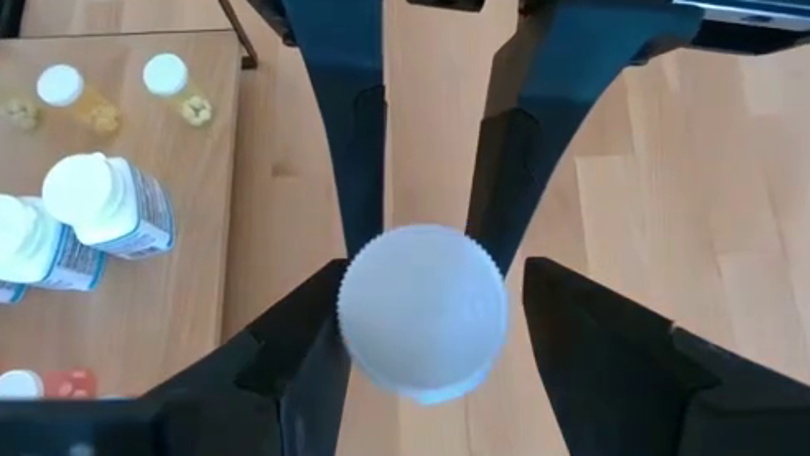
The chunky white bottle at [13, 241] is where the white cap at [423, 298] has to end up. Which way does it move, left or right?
left

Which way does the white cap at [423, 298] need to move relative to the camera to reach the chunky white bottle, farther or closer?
farther

